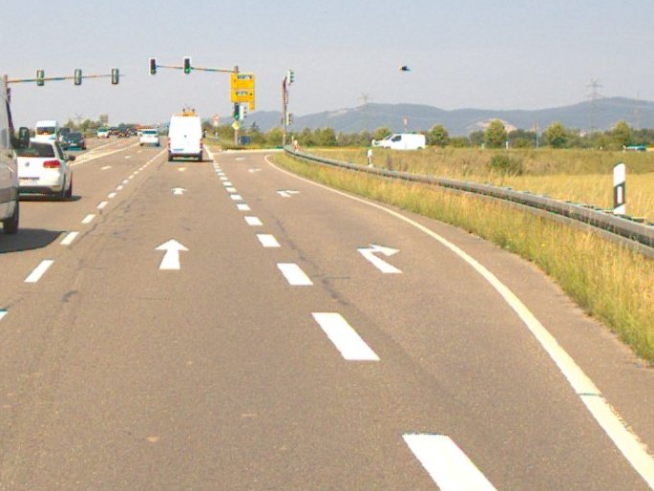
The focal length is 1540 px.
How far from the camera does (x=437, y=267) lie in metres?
19.3

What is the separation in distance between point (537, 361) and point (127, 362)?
9.76 feet

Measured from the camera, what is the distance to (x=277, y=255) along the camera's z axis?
20725 mm

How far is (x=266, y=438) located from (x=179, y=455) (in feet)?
2.00

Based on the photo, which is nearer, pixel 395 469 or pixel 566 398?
pixel 395 469

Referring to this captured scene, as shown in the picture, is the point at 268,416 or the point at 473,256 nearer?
the point at 268,416

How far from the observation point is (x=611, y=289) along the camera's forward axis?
46.2ft

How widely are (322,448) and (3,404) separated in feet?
7.05

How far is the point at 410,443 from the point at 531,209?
14895 millimetres

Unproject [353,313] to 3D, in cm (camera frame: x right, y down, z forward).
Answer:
(24, 59, 1399)

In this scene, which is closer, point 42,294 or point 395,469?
point 395,469

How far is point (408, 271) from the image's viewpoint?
18493mm

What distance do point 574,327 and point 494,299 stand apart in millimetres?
2407

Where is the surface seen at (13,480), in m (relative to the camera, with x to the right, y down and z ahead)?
(-1.41, 1.00, 6.95)

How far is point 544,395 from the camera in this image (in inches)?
381

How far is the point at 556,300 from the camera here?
15458 millimetres

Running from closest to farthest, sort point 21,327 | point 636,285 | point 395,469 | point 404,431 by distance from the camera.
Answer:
point 395,469, point 404,431, point 21,327, point 636,285

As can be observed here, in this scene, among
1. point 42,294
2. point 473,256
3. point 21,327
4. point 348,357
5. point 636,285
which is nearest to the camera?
point 348,357

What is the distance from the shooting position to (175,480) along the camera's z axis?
6.99 metres

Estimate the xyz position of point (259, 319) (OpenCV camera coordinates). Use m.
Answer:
(-0.59, 0.61, 13.44)

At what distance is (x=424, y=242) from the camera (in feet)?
78.8

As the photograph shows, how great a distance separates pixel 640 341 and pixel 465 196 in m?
19.3

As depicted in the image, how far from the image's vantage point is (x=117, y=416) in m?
8.56
